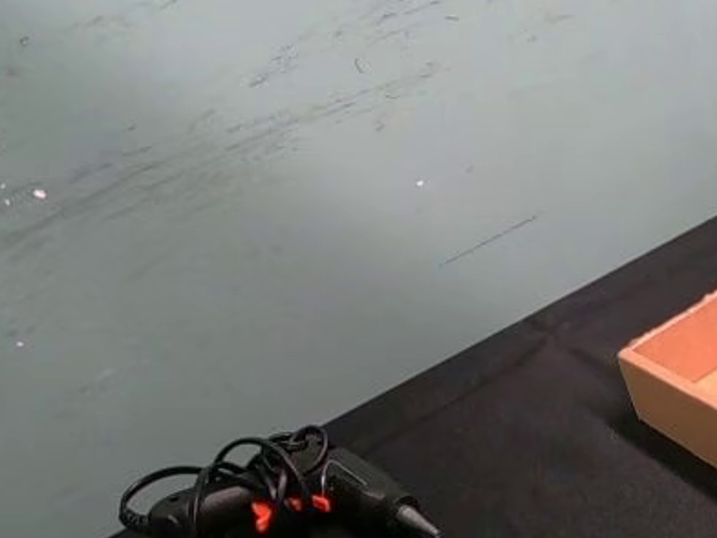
Estimate the distance from the camera to the surface at (556, 313). Measure in cm. Number only.
Answer:
46.5
Estimate the distance from the camera to the surface at (207, 96). Measure in cm. Number only.
Answer:
66.4
Estimate the distance from the camera to the surface at (518, 449). Measure in cm. Number only.
Answer:
36.4
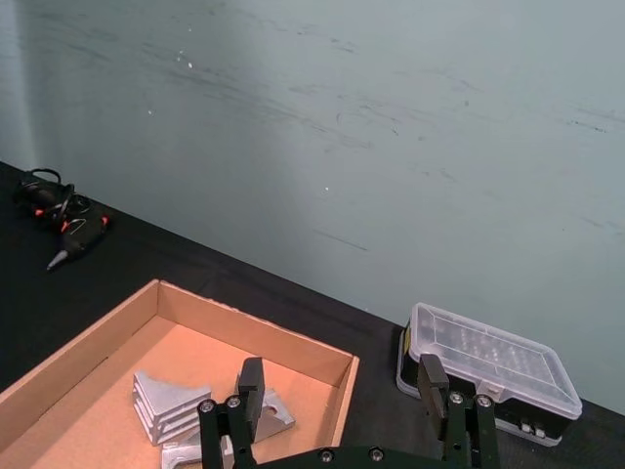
Estimate the distance from the camera to the surface at (398, 74). Measure in cm. Number only.
Answer:
61.4
Estimate the distance from the camera to the surface at (294, 95). Measure in cm. Number only.
Answer:
68.2
Estimate the distance from the camera to the surface at (306, 95). Measure in cm. Number only.
Answer:
67.5
